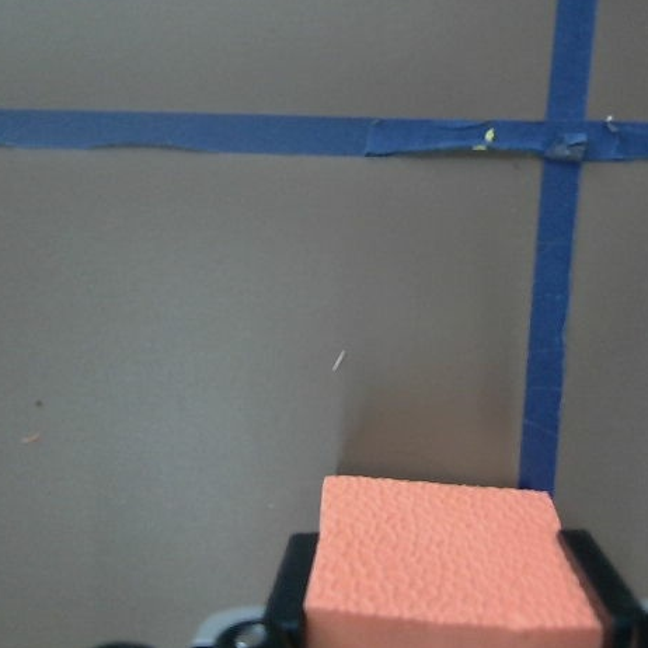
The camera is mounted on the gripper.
Operator: Check the distance from my fingertips to the orange block.
Robot: Estimated at 2.3cm.
